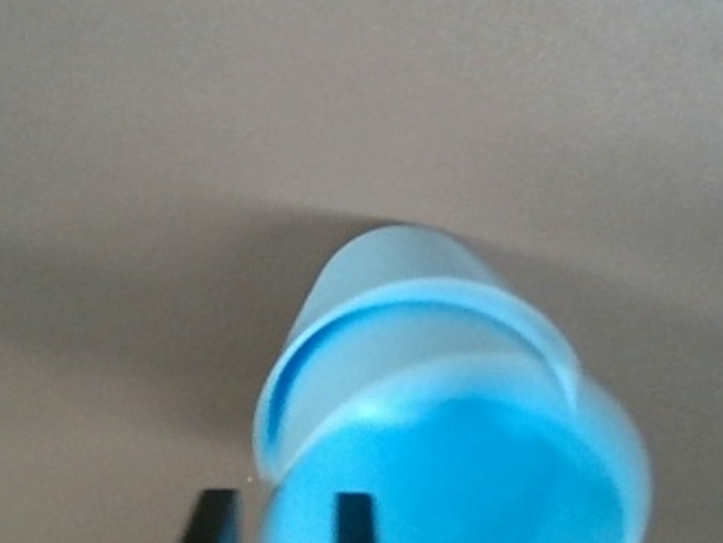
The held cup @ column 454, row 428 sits 0.187 meters from the camera.
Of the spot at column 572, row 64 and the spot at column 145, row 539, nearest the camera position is the spot at column 572, row 64.
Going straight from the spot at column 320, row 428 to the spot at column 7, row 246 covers 0.154 meters.
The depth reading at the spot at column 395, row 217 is 0.265 meters.
